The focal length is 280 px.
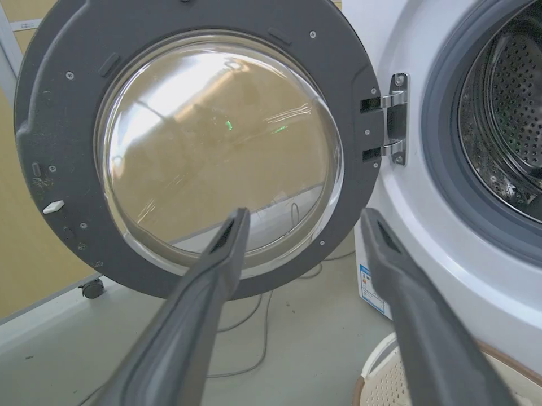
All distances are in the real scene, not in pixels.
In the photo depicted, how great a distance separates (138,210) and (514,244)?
1.601 feet

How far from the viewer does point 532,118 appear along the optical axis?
0.540 meters

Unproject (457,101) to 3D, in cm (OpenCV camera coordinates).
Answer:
(26.2, -14.3, 35.9)

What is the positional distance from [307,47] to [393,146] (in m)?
0.200

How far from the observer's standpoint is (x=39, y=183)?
13.31 inches

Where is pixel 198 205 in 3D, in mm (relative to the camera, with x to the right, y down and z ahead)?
(-93, 3, 369)

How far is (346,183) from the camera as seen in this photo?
41.8cm

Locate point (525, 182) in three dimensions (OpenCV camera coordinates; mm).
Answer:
(592, -48, 574)

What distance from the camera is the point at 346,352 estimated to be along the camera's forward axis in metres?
0.604

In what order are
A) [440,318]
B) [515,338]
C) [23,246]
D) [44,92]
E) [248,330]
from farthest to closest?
[23,246]
[248,330]
[515,338]
[44,92]
[440,318]

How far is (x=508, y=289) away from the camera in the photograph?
35.2 centimetres

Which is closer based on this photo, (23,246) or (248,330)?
(248,330)

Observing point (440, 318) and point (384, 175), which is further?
point (384, 175)

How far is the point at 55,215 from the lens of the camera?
355 millimetres

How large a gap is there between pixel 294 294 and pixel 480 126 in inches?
25.81

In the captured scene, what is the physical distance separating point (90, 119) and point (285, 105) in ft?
0.722

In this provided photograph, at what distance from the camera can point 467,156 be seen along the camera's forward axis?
1.342 ft

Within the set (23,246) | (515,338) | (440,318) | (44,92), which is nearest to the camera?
(440,318)

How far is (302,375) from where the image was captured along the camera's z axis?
0.584 m

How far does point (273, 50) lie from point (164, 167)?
0.191 metres

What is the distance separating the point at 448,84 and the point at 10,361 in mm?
1180

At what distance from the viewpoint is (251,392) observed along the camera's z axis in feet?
1.897
